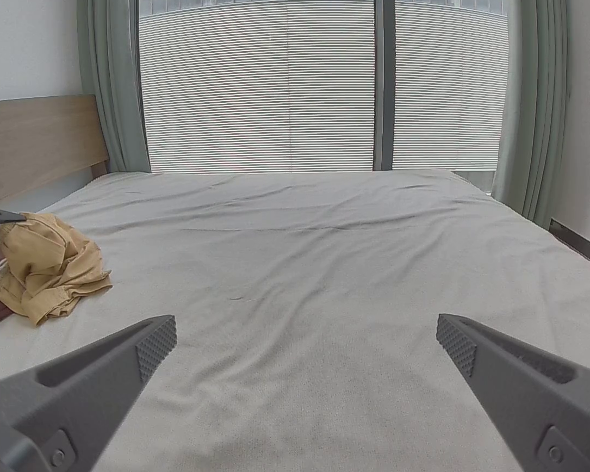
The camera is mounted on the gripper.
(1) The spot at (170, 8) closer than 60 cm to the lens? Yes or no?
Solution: no
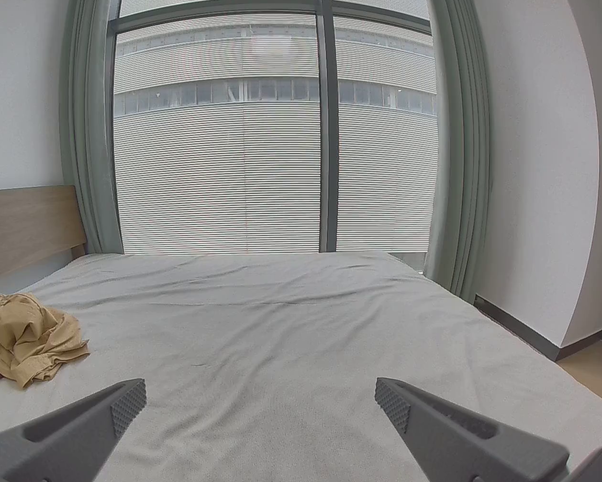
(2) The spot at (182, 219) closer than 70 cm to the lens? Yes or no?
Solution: no
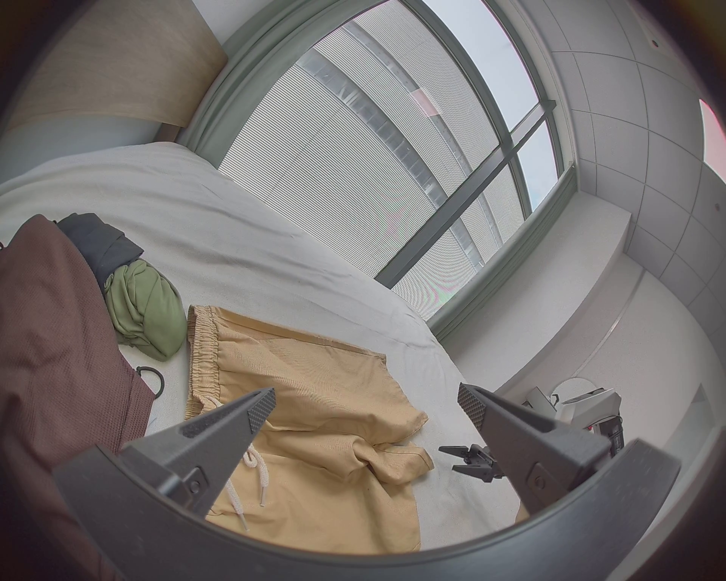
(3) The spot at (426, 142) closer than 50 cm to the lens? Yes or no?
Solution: no
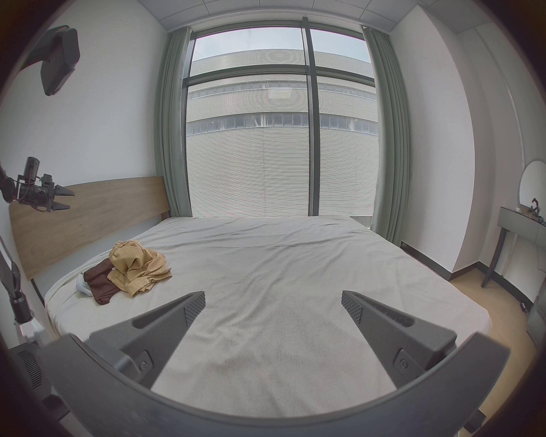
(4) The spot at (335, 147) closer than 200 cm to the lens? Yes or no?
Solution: yes
